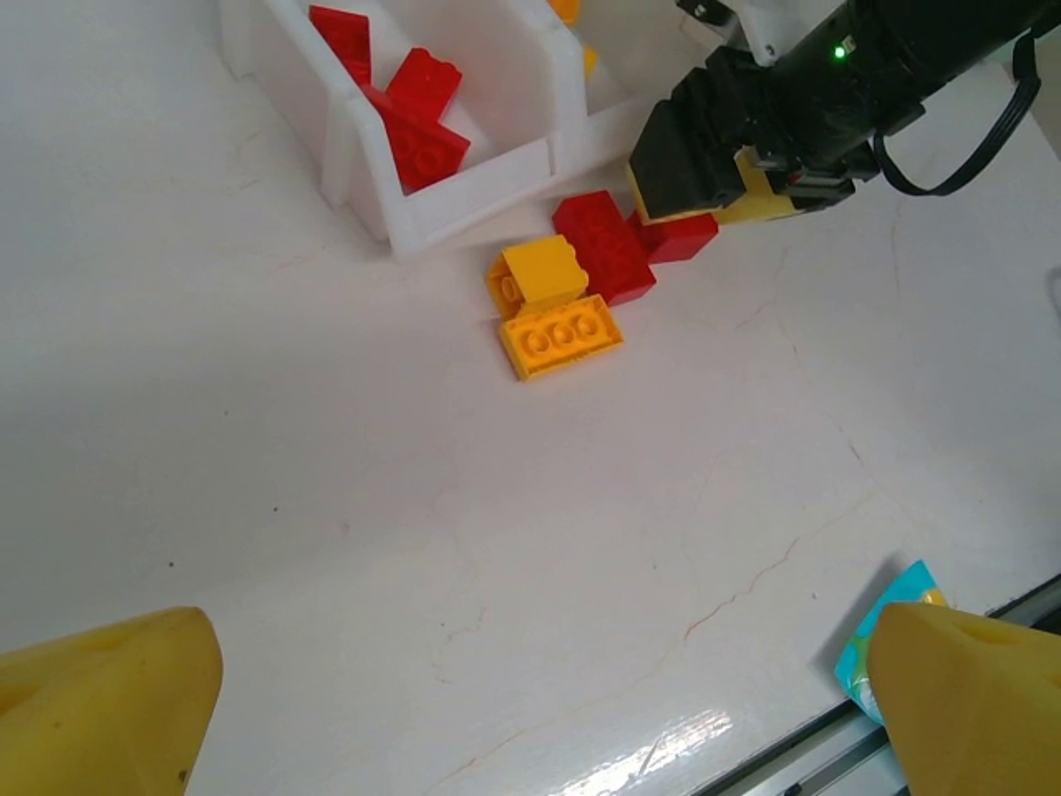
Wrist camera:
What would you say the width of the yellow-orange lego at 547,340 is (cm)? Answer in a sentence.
Width-wise, the yellow-orange lego at 547,340 comes in at 3.0 centimetres.

